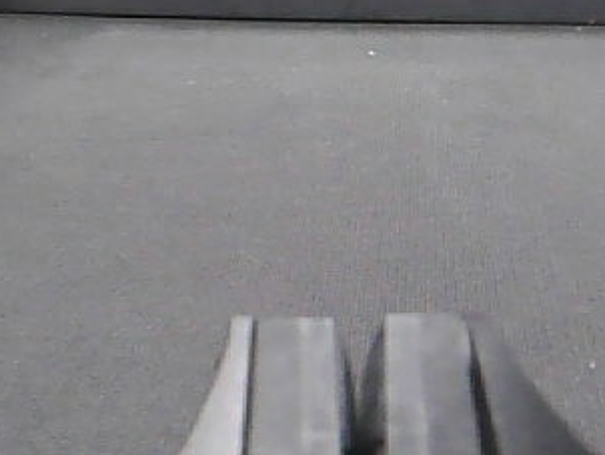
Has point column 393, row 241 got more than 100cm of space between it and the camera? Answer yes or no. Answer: No
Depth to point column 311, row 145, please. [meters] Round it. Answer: 0.64m
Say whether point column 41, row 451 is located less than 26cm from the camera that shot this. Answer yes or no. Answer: No
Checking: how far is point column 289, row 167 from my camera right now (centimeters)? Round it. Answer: 61cm
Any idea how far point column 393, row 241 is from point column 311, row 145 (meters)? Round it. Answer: 0.15m
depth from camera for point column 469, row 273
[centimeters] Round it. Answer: 48cm
